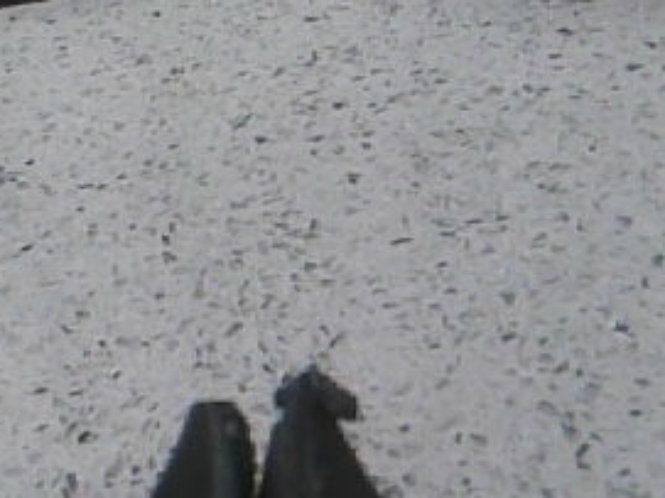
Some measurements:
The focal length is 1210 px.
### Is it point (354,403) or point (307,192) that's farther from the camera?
Point (307,192) lies farther out.

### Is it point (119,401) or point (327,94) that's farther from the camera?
Point (327,94) lies farther out.

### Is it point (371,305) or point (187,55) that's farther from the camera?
Point (187,55) lies farther out.

